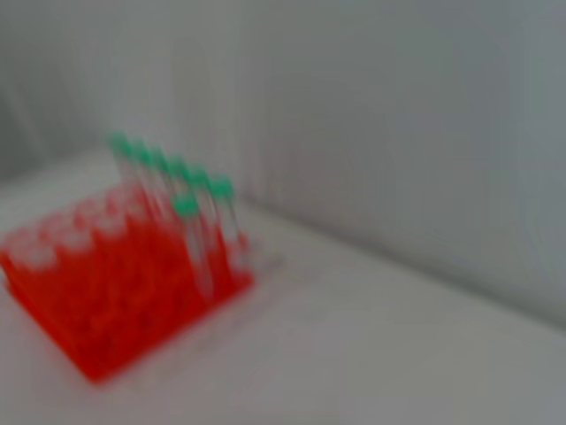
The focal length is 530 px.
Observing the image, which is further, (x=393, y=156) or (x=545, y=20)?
(x=393, y=156)

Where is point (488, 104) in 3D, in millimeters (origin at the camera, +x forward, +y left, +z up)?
(408, -151, 82)

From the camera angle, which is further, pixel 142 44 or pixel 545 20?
pixel 142 44

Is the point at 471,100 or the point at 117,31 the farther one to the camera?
the point at 117,31

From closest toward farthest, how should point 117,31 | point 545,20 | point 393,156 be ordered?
1. point 545,20
2. point 393,156
3. point 117,31

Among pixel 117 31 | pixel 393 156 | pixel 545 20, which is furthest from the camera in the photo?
pixel 117 31

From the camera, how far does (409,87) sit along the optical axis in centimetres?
44.6

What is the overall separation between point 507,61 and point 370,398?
27.0 centimetres

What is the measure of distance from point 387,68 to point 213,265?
238mm

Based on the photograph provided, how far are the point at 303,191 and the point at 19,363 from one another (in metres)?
0.328

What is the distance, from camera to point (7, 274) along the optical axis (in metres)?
0.512

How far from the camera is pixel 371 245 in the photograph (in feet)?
1.877

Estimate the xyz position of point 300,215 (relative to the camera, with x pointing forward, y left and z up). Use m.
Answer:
(0.626, -0.013, -0.002)

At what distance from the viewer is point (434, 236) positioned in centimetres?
50.9

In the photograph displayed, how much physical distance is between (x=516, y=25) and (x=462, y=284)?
0.247m

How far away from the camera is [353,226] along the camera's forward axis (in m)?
0.576

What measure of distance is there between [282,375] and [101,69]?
514 mm

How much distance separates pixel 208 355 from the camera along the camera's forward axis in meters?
0.480

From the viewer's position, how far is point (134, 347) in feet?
1.596

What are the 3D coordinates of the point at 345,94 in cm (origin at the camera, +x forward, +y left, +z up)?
(49.3, -5.2, 11.0)

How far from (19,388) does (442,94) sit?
1.441 feet

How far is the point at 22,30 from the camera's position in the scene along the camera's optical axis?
2.727 feet

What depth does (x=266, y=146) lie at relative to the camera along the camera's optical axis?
0.602 m
